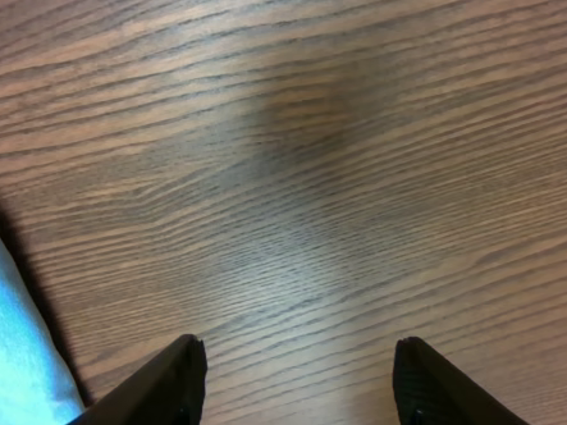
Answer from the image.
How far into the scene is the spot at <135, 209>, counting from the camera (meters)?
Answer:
Somewhere near 0.219 meters.
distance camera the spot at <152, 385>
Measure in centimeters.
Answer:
The depth is 6.8 centimeters.
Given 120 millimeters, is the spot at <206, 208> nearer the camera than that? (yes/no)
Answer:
no
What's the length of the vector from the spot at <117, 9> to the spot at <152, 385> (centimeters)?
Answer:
Straight line: 17.0 centimeters.
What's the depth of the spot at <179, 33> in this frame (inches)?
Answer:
It's roughly 7.3 inches from the lens.
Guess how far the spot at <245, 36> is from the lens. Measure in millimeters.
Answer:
That's 185 millimeters.
